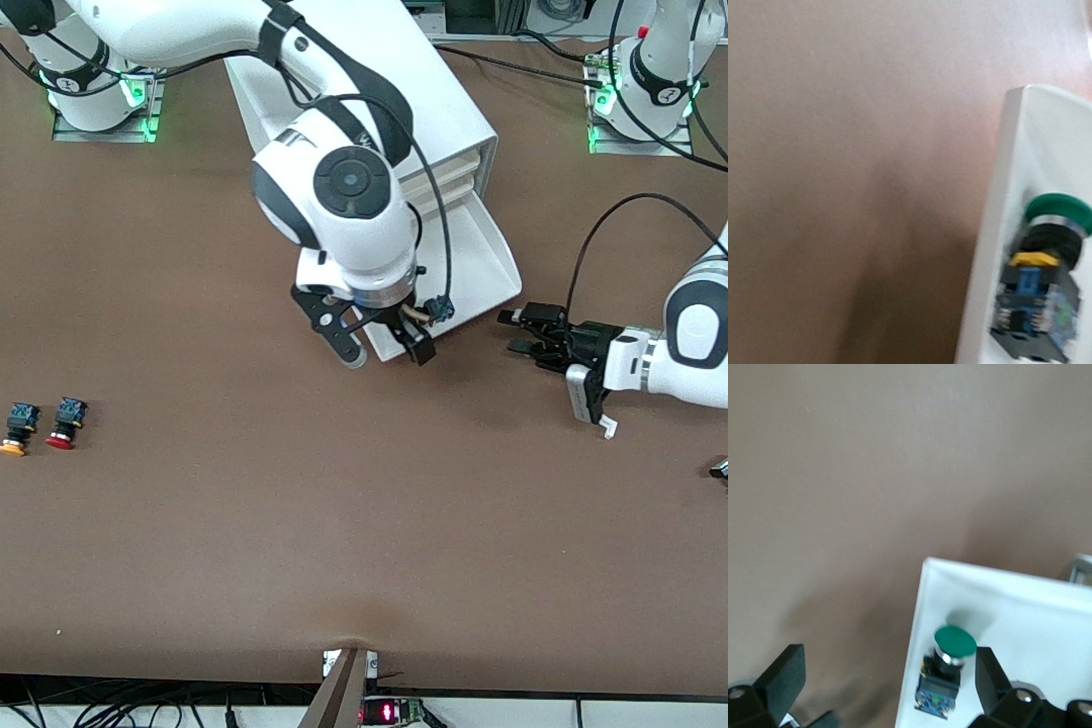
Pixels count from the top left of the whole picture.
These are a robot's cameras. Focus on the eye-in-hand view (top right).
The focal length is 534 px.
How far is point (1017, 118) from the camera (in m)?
0.270
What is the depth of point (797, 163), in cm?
24.8
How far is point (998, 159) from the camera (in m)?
0.259
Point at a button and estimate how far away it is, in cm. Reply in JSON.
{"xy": [1043, 282], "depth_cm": 23.2}
